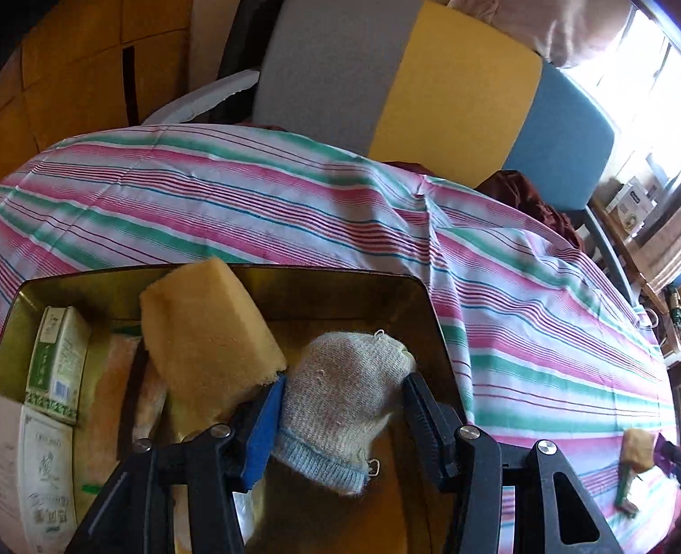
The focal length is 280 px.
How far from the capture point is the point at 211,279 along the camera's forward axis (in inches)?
3.87

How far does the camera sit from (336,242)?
225mm

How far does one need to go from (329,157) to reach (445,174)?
0.565 meters

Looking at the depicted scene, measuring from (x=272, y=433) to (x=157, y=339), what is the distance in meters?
0.061

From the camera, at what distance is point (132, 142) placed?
271 mm

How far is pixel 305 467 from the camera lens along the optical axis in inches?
3.38

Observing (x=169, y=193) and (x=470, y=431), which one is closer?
(x=470, y=431)

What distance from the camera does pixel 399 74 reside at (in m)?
0.580

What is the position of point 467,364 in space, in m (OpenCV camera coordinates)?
(0.088, 0.059, 0.169)

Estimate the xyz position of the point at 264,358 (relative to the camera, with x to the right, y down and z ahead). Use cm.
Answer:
(-2.8, 3.0, 9.6)

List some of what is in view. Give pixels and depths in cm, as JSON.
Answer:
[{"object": "gold tin", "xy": [417, 301], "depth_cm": 14.3}, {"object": "yellow sponge", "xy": [207, 332], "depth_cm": 9.2}]

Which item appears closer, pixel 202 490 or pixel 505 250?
pixel 202 490

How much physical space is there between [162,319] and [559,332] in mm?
347

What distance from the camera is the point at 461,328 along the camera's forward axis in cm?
18.3

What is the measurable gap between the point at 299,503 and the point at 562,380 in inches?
10.35

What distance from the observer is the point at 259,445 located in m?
0.071

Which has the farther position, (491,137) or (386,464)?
(491,137)

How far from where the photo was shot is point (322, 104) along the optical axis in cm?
67.2
